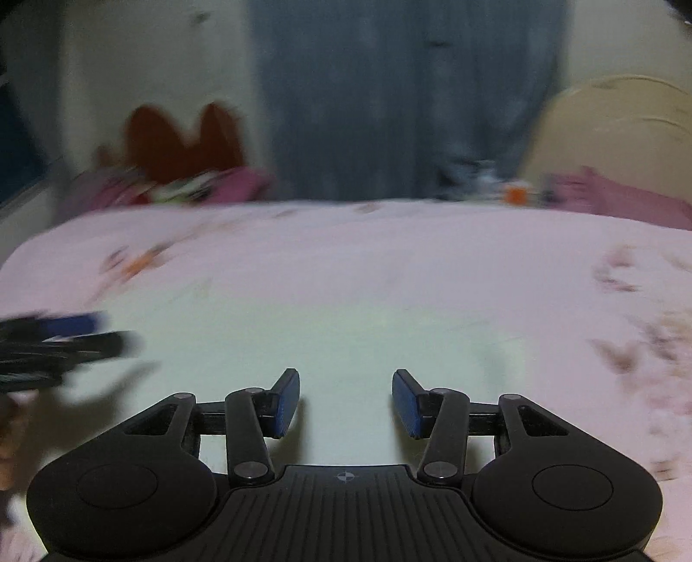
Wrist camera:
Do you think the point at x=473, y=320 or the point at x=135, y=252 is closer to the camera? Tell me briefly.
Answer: The point at x=473, y=320, by the look of it.
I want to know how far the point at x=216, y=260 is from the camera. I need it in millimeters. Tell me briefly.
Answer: Around 334 millimetres.
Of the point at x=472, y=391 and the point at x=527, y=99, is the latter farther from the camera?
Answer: Yep
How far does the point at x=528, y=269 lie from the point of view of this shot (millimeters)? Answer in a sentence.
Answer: It's roughly 267 millimetres from the lens.
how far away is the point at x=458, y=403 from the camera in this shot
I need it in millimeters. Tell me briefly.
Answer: Roughly 89 millimetres.
